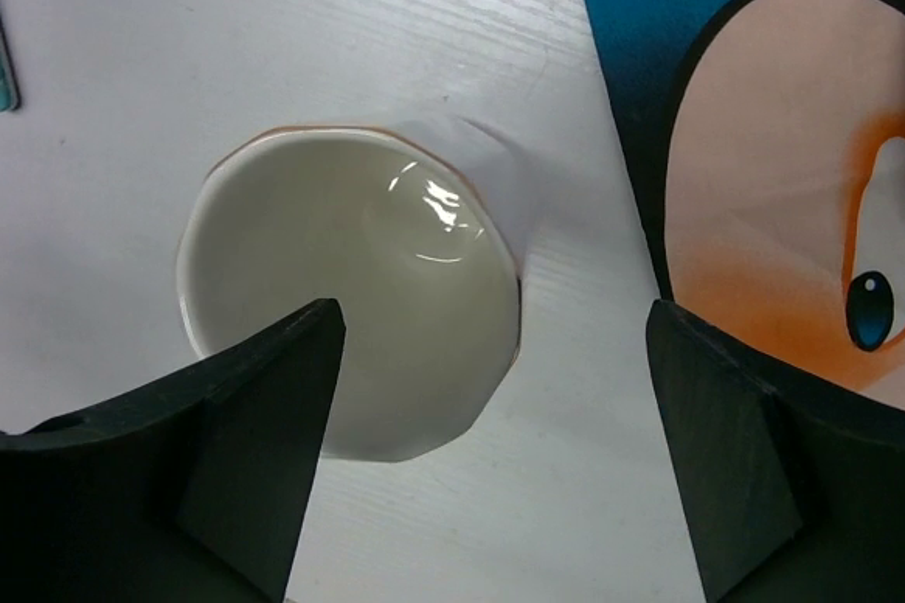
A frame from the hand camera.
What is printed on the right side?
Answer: Part of a cartoon face with an eye and orange shading is printed there.
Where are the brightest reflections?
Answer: Inside the bowl, upper right
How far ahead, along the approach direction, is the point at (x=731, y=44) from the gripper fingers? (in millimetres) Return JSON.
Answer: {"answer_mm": 110}
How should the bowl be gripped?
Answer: Gently, by its rim
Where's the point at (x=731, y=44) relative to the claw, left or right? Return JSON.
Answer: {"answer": "right"}
